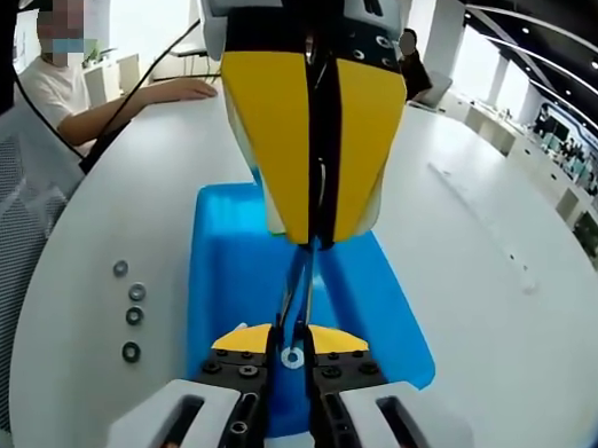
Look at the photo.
[request] Can you tell if the small silver washer located at (292, 358) is closer to the camera than the surface at (425, 364)? Answer in JSON.
[reply] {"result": false}
[request] How much more distant than the surface at (412, 367) is the container located at (234, 282) in cm? Round it. Answer in JSON.
[reply] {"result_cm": 7}
[request] What is the distance between the camera and the surface at (133, 215) in cm? Round it. Answer in JSON.
[reply] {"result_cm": 21}
[request] In three-dimensional space, how far apart are the small silver washer located at (292, 358) and the container located at (234, 282) in cm? Round it. Answer in JSON.
[reply] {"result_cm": 7}
